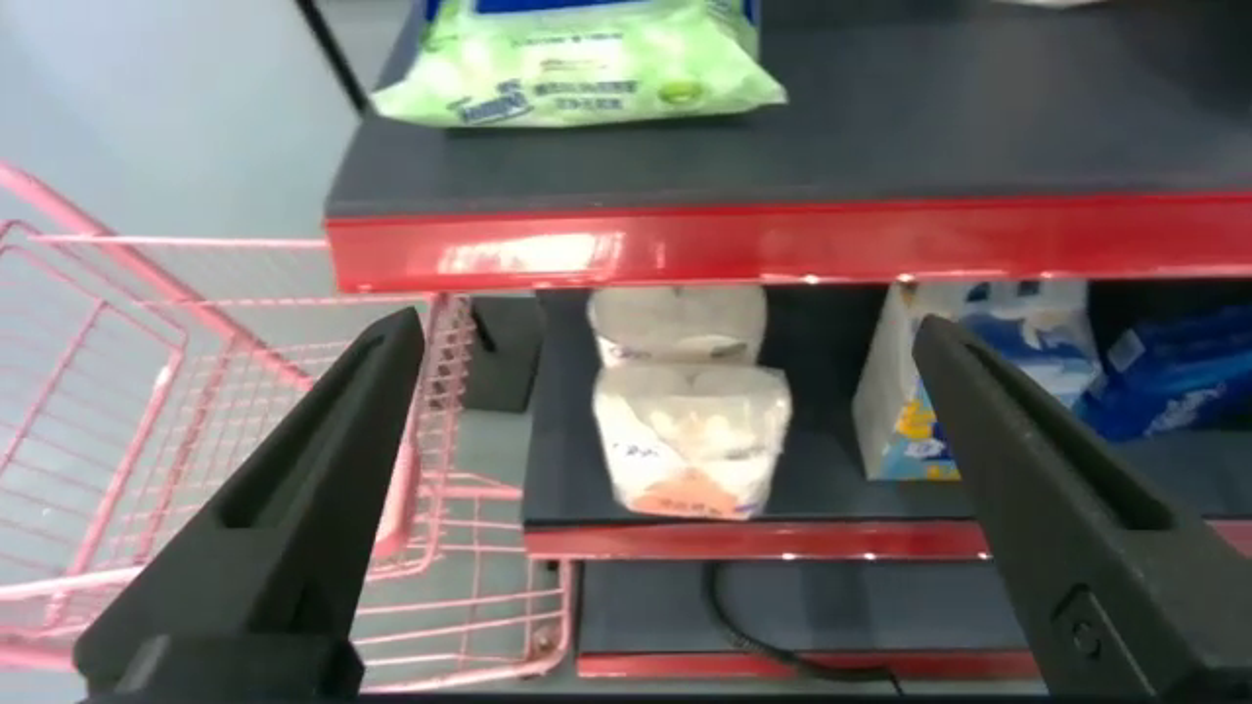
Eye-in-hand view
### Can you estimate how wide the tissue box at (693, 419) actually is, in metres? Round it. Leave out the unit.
0.16

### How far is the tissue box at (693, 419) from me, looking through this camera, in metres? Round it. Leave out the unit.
0.56

